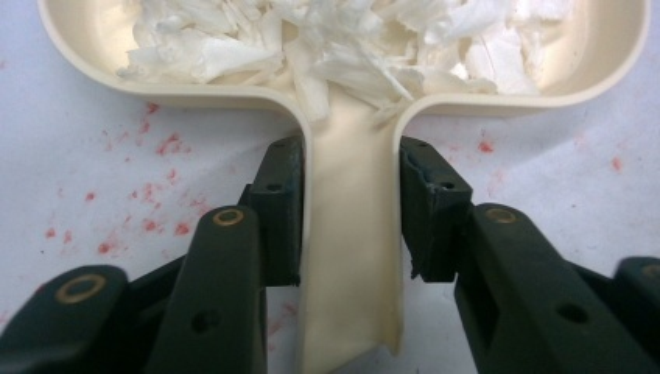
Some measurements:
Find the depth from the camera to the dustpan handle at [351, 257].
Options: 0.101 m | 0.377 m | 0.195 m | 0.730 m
0.101 m

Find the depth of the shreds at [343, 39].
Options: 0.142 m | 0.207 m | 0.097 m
0.097 m

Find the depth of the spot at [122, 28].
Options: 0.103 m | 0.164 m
0.103 m

